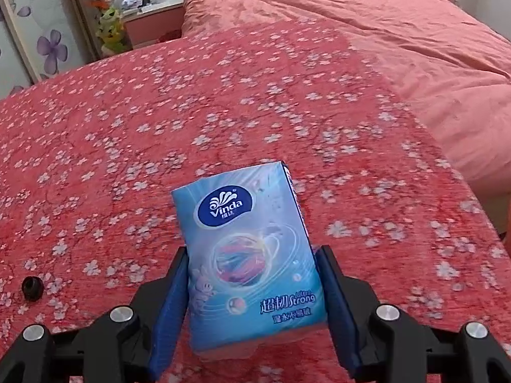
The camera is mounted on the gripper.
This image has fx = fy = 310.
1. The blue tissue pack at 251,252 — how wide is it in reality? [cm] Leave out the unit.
4.5
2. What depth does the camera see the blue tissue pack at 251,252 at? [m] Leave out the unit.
0.106
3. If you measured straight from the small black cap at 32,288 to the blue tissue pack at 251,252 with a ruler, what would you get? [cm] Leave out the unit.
14.7
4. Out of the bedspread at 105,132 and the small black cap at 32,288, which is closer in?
small black cap
